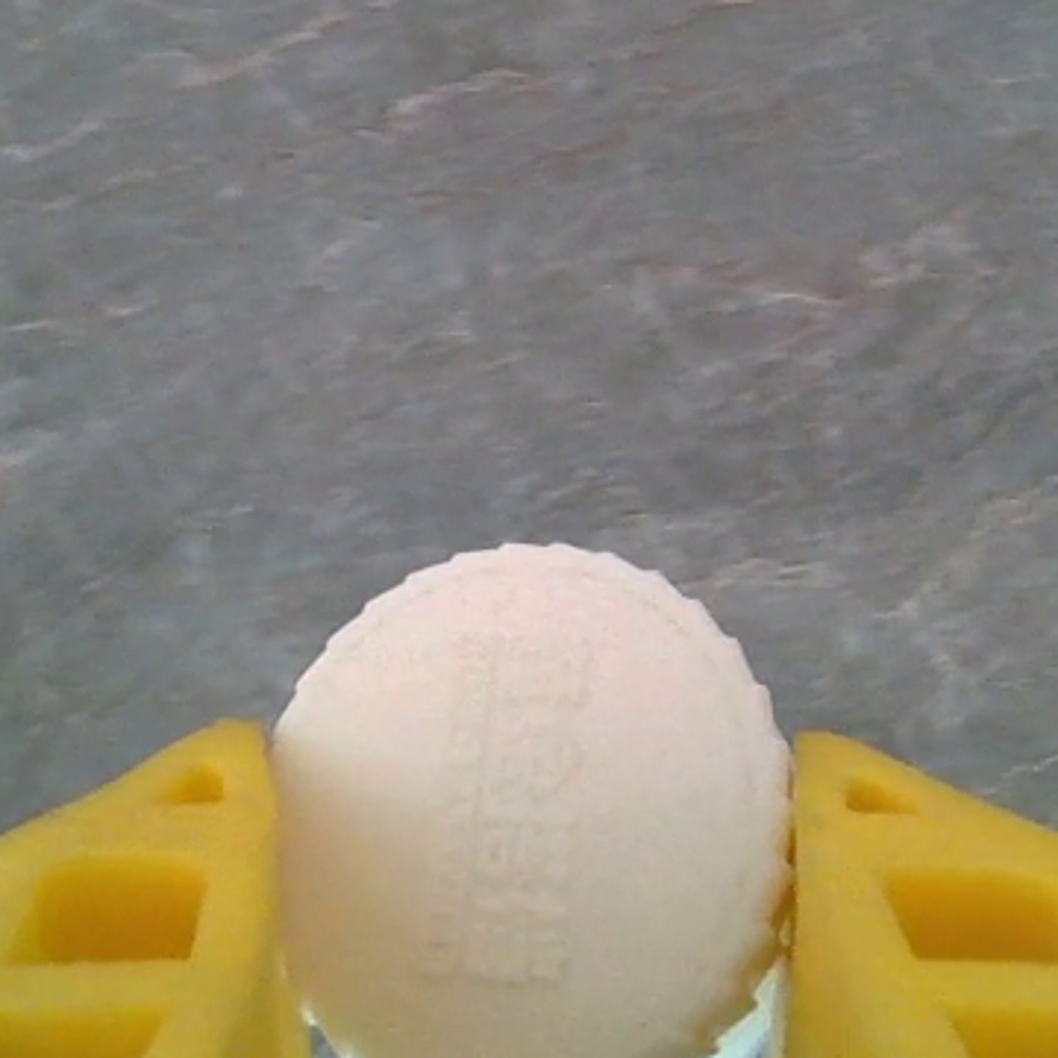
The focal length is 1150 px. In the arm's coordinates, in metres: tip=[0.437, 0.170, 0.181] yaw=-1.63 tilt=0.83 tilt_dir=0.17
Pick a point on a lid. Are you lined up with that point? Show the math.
Lid: pixel (536, 812)
Going straight down, the gripper lands at: (557, 807)
Gap right in the picture ≈ 0.001 m
Gap up in the picture ≈ 0.000 m
Picture right, in the arm's axes = (cos(yaw), sin(yaw)) = (cos(-1.63), sin(-1.63)) = (-0.059, -0.998)
Picture up, in the arm's axes = (-sin(yaw), cos(yaw)) = (0.998, -0.059)
Move = gap right × picture right + gap up × picture up = 0.001 × (-0.059, -0.998) + 0.000 × (0.998, -0.059) = (0.000, -0.001) m
New position = tip + move = (0.437, 0.170) + (0.000, -0.001) = (0.437, 0.169) m
Length of the move = √(0.000² + (-0.001)²) = 0.001 m
Lined up (within 0.02 m)? 0.001 < 0.02, so yes
